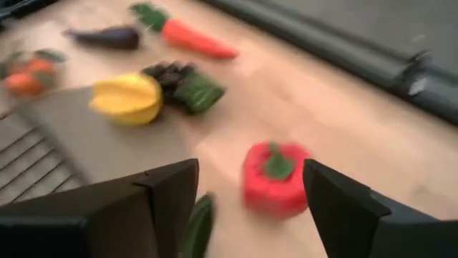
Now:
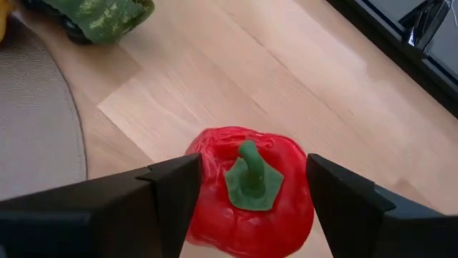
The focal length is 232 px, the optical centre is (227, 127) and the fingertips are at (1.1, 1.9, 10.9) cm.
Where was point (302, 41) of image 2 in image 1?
[320, 98]
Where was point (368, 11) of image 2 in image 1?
[365, 71]
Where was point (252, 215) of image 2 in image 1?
[277, 182]
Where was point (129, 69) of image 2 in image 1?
[212, 126]
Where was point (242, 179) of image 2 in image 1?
[272, 164]
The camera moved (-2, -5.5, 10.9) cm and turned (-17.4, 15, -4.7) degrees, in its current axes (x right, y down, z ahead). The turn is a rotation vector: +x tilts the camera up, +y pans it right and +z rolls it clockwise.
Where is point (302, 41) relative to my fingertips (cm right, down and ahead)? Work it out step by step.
Same point in image 1: (320, 98)
Lens distortion: small
Without the rotation = (320, 98) rotated by (17.4, -15, 4.7) degrees = (264, 31)
Shift in x = 264 - 302 = -38 px
Pixels from centre = 264 - 227 = 37 px
Depth = (focal length * move right - pixels from centre * move ahead) / shift = (232 * (-2) - 37 * 10.9) / (-38) = (-464 - 403.3) / (-38) = -867.3 / (-38) = 22.8 cm
Right of the camera = (x - centre x) * depth / focal length = (302 - 227) * 22.8 / 232 = 7.4 cm
Down from the camera = (y - centre y) * depth / focal length = (41 - 127) * 22.8 / 232 = -8.5 cm
From the fingertips = (right, down, depth) - fingertips = (7.4, -8.5, 22.8) - (1.1, 1.9, 10.9) = (6.3, -10.4, 11.9) cm
Between the fingers? no
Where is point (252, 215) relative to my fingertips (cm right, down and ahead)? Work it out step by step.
Same point in image 1: (277, 182)
Lens distortion: small
Without the rotation = (277, 182) rotated by (17.4, -15, 4.7) degrees = (213, 111)
Shift in y = 111 - 215 = -104 px
Pixels from centre = 111 - 127 = -16 px
Depth = (focal length * move down - pixels from centre * move ahead) / shift = (232 * (-5.5) - (-16) * 10.9) / (-104) = (-1276 - (-174.4)) / (-104) = -1101.6 / (-104) = 10.6 cm
Right of the camera = (x - centre x) * depth / focal length = (252 - 227) * 10.6 / 232 = 1.1 cm
Down from the camera = (y - centre y) * depth / focal length = (215 - 127) * 10.6 / 232 = 4.0 cm
From the fingertips = (right, down, depth) - fingertips = (1.1, 4.0, 10.6) - (1.1, 1.9, 10.9) = (0.0, 2.1, -0.3) cm
Between the fingers? no
